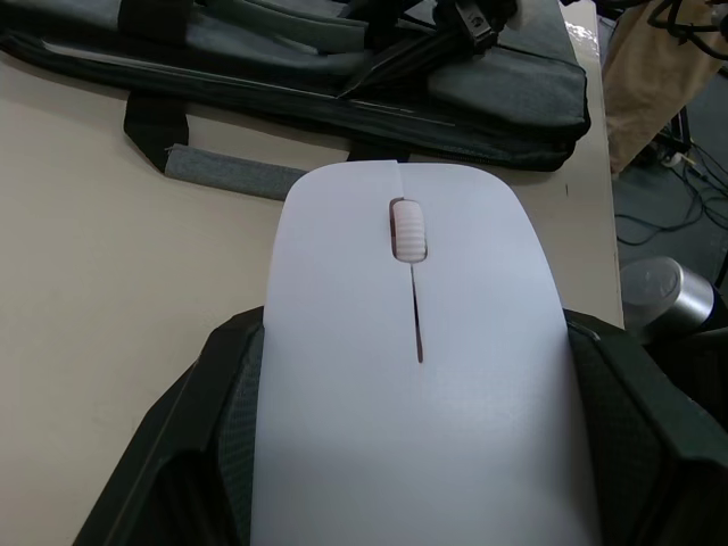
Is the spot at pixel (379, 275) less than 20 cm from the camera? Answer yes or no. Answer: Yes.
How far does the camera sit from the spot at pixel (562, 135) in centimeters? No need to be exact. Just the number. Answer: 27
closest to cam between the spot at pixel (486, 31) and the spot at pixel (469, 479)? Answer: spot at pixel (469, 479)
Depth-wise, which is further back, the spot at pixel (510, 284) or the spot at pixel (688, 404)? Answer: spot at pixel (510, 284)
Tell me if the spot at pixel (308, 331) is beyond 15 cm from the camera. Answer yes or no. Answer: No.
